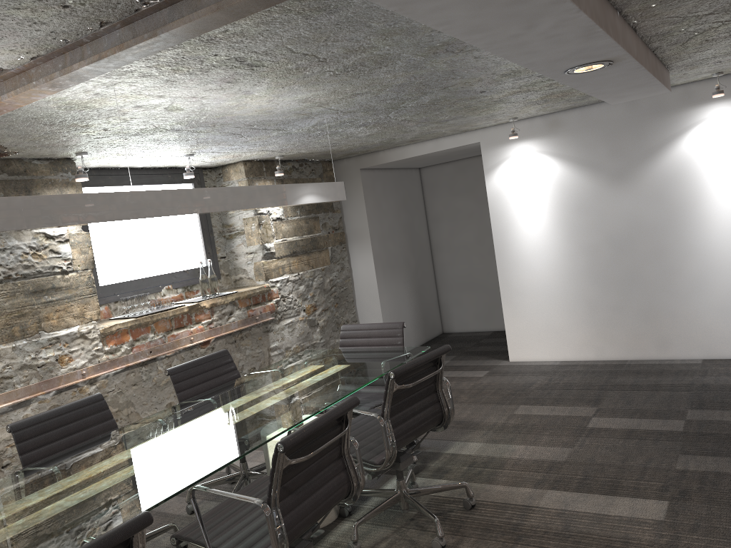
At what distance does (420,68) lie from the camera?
9.78 feet

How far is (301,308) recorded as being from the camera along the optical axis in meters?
5.83

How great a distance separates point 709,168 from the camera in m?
4.81

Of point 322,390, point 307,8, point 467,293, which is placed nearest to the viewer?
point 307,8

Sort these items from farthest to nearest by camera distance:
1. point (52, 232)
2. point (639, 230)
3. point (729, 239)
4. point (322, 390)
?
1. point (639, 230)
2. point (729, 239)
3. point (52, 232)
4. point (322, 390)

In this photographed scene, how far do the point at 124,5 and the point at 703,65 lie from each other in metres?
3.75

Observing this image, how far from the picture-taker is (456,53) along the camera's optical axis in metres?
2.78

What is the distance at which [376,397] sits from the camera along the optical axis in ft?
12.4

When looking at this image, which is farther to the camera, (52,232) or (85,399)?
(52,232)

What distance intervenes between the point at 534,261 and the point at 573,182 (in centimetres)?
76

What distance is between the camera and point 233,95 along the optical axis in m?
2.93

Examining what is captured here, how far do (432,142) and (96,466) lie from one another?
4354mm

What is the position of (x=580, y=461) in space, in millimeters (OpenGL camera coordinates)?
(1183, -1033, -3491)

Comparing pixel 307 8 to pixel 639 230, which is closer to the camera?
pixel 307 8

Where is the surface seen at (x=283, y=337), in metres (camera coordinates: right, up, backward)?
(-0.72, -0.56, -5.58)

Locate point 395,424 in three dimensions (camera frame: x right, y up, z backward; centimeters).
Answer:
(14, -68, -283)

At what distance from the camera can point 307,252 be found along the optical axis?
5.99 m

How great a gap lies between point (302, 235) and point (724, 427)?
3737mm

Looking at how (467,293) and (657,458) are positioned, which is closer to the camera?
(657,458)

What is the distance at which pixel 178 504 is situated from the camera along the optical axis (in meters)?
3.73

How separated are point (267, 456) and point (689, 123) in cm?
398

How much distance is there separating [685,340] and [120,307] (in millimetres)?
4392

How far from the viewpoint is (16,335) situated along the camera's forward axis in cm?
360
